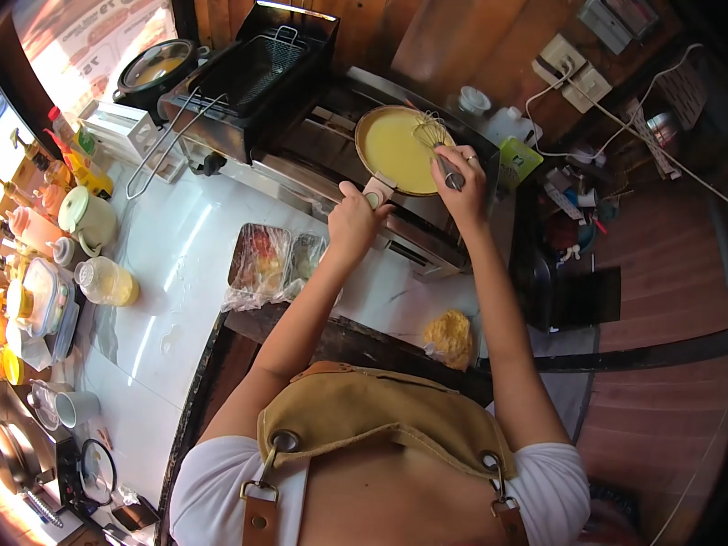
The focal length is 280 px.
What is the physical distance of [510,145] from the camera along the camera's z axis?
1.851 ft

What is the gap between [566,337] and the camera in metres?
1.059

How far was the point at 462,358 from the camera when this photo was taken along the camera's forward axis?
0.560 meters

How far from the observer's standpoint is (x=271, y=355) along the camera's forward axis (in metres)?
0.340

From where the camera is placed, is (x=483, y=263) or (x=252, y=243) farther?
(x=252, y=243)

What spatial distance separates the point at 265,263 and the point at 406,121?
403 millimetres

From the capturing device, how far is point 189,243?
526 mm

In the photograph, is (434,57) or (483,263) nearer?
(483,263)

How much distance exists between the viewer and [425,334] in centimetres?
57.2

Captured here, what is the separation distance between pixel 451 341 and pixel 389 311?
145 mm

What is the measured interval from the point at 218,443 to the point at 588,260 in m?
1.541

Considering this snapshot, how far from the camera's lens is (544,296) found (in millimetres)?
1266

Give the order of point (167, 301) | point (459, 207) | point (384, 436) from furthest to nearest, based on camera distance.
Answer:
point (167, 301), point (459, 207), point (384, 436)

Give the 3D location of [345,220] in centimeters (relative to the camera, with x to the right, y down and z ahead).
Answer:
(-2.5, -7.1, 37.8)

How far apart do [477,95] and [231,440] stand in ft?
2.471

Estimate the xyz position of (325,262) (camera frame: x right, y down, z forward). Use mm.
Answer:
(-49, -14, 362)

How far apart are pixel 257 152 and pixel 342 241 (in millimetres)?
224

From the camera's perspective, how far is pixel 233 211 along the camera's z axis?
21.80 inches

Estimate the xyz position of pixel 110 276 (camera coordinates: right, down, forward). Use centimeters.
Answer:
(-43.6, 0.7, 33.6)

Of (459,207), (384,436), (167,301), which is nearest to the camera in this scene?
(384,436)

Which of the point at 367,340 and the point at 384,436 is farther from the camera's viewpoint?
the point at 367,340

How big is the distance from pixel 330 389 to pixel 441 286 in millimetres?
430

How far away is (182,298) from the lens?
491mm
